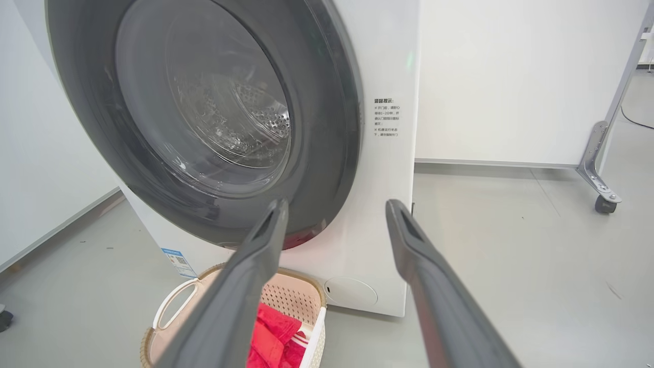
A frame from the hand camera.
> How much farther than the spot at <300, 21> is the spot at <445, 50> from the camera? Use a full sentence.
Along the optical axis, the spot at <445, 50> is offset behind the spot at <300, 21> by 48 centimeters.
> Which has the lower depth value, the spot at <174, 97> or the spot at <380, 326>? Use a full sentence.
Between the spot at <174, 97> and the spot at <380, 326>, the one closer to the camera is the spot at <174, 97>.
> Who's farther from the camera here, the spot at <419, 179> or the spot at <394, 135>? Use a full sentence.
Of the spot at <419, 179> and the spot at <394, 135>, the one with the larger depth is the spot at <419, 179>.
> Depth to the spot at <540, 94>, please. Use a full sentence.
Measured from the camera, the spot at <540, 94> is 67 centimeters away.
> Estimate the real-world distance between the spot at <445, 50> and the spot at <300, 21>. Use a full sentence.
The spot at <445, 50> and the spot at <300, 21> sit about 64 centimeters from each other.
> How far would I have to move to get from the spot at <394, 135> to the spot at <380, 326> in a straight line? Use a full sentence.
The distance separating the spot at <394, 135> and the spot at <380, 326> is roughly 39 centimeters.
